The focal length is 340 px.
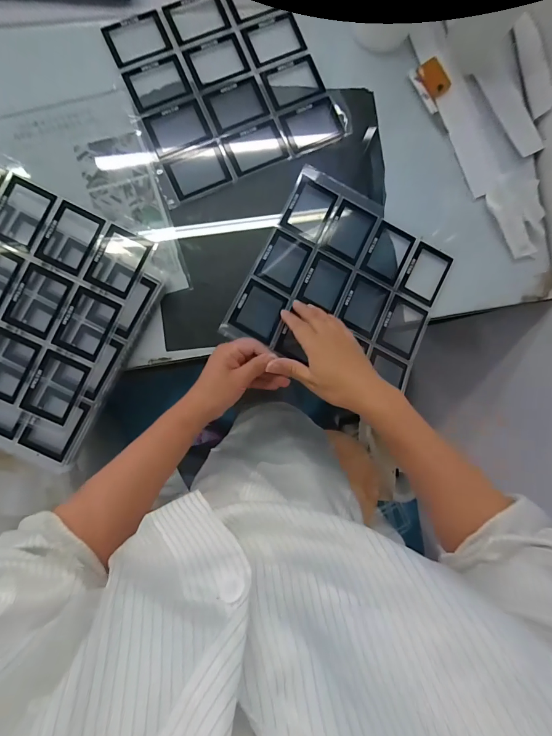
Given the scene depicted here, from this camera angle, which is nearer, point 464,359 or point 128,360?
point 128,360

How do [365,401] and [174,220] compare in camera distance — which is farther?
[174,220]

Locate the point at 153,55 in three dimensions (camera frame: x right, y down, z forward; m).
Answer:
(-0.178, -0.454, 0.501)

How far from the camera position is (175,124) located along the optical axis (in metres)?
0.504

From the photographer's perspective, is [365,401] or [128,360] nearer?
[365,401]

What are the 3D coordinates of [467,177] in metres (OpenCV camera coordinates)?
(0.306, -0.304, 0.550)

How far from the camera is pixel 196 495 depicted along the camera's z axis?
0.298 meters

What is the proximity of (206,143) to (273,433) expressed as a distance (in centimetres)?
45.0

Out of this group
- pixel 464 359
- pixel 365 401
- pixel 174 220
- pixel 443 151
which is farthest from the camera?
pixel 464 359

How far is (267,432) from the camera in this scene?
1.853 feet

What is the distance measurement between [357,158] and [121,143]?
351mm

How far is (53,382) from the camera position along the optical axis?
456 mm

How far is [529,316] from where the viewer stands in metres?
0.629

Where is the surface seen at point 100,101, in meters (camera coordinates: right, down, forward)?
(-0.253, -0.385, 0.497)

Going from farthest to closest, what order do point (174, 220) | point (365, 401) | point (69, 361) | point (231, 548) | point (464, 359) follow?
point (464, 359) > point (174, 220) > point (69, 361) > point (365, 401) > point (231, 548)

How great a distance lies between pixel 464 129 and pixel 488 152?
0.054 metres

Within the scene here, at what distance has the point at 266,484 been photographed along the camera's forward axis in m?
0.396

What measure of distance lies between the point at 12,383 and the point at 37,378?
0.031m

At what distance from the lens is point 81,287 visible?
0.460 m

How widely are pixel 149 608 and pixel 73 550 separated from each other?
0.130 metres

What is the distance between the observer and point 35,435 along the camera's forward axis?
456 millimetres

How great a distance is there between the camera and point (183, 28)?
503 mm
